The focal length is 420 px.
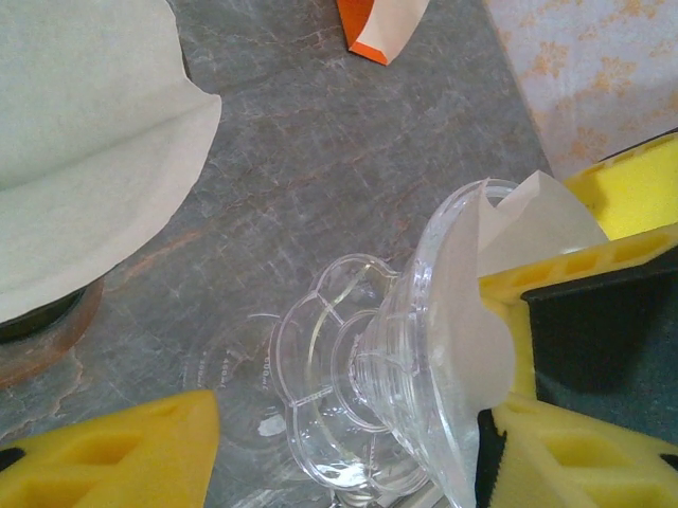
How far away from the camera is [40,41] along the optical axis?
95 mm

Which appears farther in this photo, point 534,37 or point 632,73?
point 534,37

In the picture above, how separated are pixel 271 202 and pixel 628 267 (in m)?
0.24

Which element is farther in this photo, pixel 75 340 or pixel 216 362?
pixel 216 362

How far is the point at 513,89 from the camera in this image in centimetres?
59.7

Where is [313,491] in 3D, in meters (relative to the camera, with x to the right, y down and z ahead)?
(-0.013, 0.149, 0.260)

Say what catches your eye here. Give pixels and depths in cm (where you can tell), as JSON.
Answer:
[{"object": "clear glass carafe", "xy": [238, 369]}, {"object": "white paper coffee filter", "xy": [530, 228], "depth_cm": 13.0}, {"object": "clear dripper", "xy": [403, 369]}]

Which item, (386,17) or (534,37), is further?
(534,37)

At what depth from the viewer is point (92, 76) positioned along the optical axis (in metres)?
0.09

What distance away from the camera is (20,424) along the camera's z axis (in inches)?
7.48

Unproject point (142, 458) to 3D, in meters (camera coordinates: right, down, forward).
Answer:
(-0.029, 0.031, 0.063)

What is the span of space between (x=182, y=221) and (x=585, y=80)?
0.61 meters

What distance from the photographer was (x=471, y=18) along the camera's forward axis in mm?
585

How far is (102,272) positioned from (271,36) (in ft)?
1.11

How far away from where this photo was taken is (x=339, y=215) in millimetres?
337

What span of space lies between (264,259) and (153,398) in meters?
0.11

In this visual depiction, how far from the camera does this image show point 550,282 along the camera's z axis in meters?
0.10

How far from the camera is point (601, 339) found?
0.288ft
